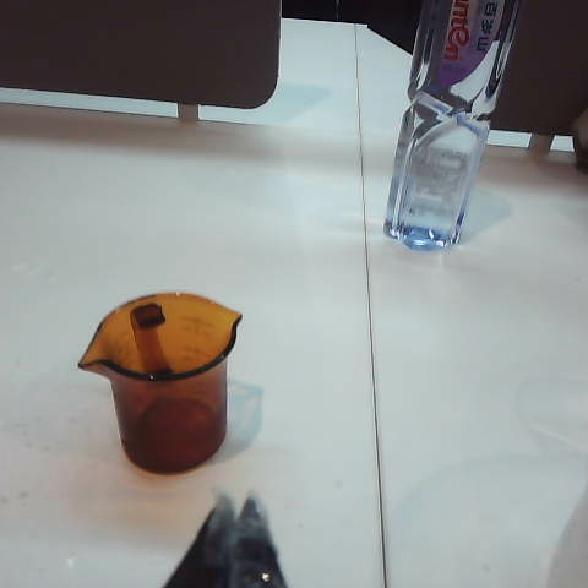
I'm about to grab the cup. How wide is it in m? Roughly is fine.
Around 0.06 metres
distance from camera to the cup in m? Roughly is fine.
Around 0.22 metres
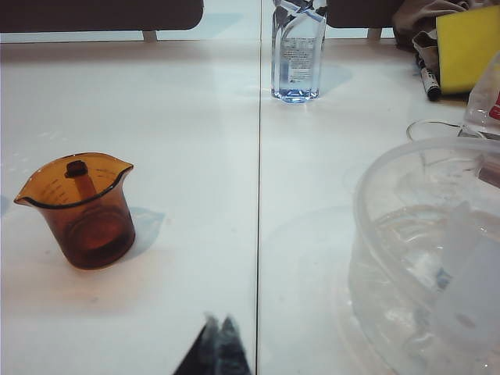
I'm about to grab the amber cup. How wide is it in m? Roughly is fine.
Around 0.08 metres
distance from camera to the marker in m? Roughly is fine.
Around 0.46 metres
